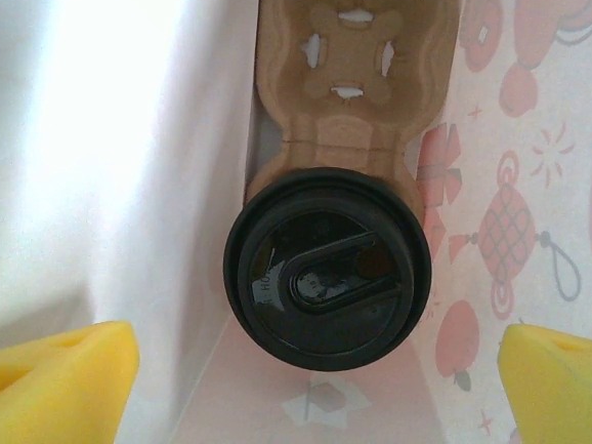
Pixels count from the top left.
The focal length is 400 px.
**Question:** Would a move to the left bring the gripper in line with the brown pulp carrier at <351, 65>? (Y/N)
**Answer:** N.

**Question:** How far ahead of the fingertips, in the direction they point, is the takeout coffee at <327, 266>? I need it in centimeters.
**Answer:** 6.4 centimeters from the fingertips.

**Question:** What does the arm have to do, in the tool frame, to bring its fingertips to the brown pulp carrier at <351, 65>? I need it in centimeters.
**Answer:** The gripper should go 2.1 centimeters right, 3.2 centimeters up and 20.0 centimeters forward.

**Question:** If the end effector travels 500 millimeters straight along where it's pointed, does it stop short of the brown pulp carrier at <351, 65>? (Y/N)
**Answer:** N.

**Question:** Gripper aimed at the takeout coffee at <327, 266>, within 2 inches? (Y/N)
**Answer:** Y.

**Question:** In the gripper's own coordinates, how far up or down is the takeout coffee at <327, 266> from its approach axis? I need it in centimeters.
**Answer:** The up/down offset of the takeout coffee at <327, 266> from the tool axis, in the tool frame, is 2.5 centimeters down.

